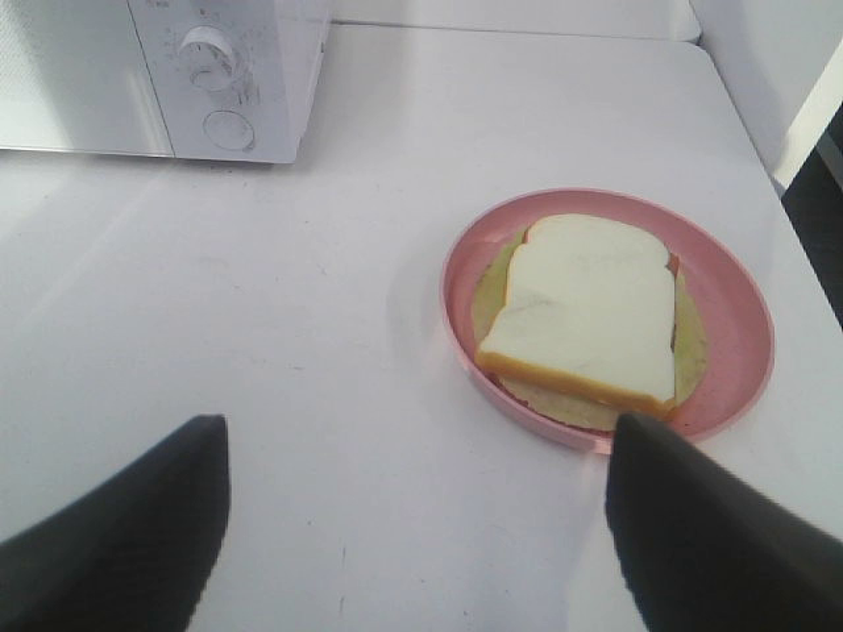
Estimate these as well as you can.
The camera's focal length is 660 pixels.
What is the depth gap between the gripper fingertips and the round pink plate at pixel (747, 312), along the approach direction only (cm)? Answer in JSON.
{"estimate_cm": 29.0}
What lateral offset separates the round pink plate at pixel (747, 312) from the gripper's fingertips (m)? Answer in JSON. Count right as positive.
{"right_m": 0.217}
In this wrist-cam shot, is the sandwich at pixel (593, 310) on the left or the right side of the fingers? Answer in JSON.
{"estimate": "right"}
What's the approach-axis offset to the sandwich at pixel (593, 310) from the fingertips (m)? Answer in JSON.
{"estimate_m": 0.260}
